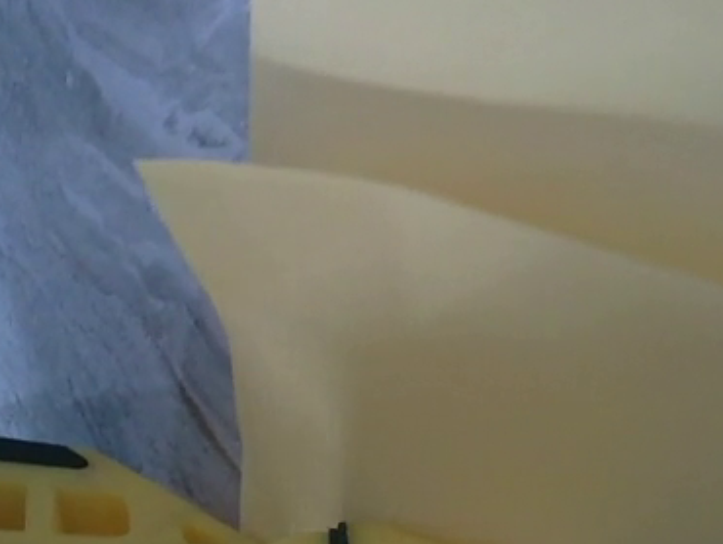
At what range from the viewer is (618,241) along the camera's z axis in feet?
0.226

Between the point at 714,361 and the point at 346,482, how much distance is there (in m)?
0.046

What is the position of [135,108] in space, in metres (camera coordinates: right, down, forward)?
(-0.034, -0.024, 0.113)

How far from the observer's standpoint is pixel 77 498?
0.107 m

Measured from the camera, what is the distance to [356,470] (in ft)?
0.297

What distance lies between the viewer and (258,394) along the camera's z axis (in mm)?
102

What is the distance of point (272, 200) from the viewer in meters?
0.093

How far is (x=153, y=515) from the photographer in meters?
0.108

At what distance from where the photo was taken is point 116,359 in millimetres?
131

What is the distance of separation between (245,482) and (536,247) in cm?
6.0

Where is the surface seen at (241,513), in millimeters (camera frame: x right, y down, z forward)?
(-18, 36, 112)

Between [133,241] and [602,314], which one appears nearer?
[602,314]

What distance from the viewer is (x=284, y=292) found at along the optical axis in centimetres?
9.4

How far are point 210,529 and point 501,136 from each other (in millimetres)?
71

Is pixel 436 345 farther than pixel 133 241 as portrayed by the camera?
No

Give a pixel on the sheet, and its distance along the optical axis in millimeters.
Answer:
(581, 376), 70 millimeters

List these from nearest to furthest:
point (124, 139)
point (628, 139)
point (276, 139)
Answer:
point (628, 139)
point (276, 139)
point (124, 139)

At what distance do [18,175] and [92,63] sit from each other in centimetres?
3.6
